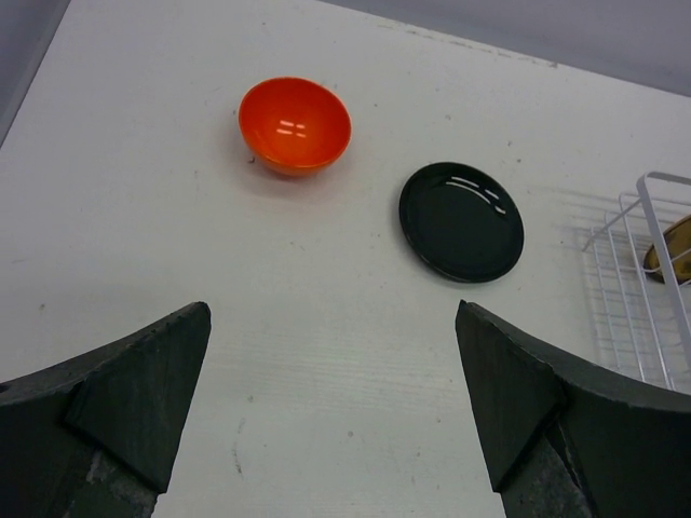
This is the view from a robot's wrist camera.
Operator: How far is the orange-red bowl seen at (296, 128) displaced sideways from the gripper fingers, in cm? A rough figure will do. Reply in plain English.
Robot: The lateral offset of the orange-red bowl seen at (296, 128) from the gripper fingertips is 5 cm to the left.
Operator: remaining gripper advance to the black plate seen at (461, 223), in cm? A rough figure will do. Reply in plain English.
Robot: The approach-axis offset between the TCP and the black plate seen at (461, 223) is 27 cm.
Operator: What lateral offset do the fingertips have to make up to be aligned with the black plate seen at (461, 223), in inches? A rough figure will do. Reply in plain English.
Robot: The left/right gap between the gripper fingers and the black plate seen at (461, 223) measures 5 in to the right.
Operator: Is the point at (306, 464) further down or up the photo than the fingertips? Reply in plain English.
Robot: In the photo, the point at (306, 464) appears further down.
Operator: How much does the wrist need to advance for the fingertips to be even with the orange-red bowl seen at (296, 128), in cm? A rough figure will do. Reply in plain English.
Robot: Projected onto the approach axis, the distance from the fingertips to the orange-red bowl seen at (296, 128) comes to 33 cm.
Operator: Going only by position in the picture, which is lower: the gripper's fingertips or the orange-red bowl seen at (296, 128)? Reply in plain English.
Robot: In the picture, the gripper's fingertips appear lower than the orange-red bowl seen at (296, 128).
